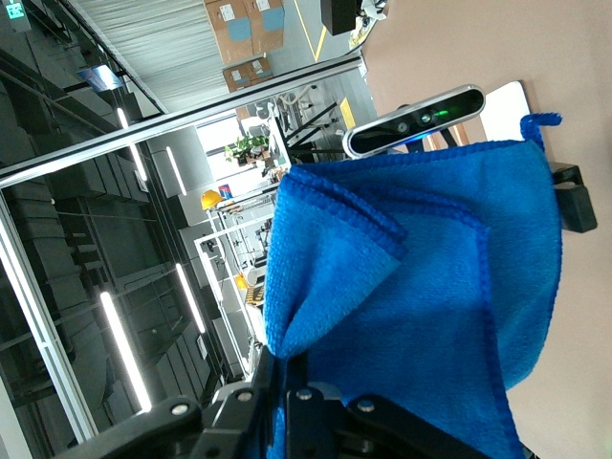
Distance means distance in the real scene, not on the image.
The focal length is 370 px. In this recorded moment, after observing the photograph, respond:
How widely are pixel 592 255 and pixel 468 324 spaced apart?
1.753ft

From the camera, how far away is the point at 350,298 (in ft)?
0.47

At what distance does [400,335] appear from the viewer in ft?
0.52

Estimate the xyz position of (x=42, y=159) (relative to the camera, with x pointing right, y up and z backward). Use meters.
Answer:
(-0.779, 0.211, -1.074)

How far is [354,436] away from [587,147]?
1.882 feet

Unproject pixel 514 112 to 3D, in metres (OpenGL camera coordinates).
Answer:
(0.338, 0.194, -0.600)

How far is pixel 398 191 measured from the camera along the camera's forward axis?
16.1 centimetres

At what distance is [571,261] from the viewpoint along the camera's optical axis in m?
0.60

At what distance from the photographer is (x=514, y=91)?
1.918ft

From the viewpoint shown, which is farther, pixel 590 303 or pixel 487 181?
pixel 590 303

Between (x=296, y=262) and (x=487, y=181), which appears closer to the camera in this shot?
(x=296, y=262)

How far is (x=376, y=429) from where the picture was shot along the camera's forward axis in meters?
0.10

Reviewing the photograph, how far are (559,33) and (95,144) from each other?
1118 mm

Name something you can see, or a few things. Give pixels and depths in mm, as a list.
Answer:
- cloth (430, 269): 162 mm

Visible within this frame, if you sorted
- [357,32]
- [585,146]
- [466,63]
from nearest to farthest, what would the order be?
[585,146], [466,63], [357,32]

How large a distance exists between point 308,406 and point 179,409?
38mm

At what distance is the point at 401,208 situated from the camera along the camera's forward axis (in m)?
0.16

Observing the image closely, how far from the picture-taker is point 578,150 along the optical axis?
520 millimetres
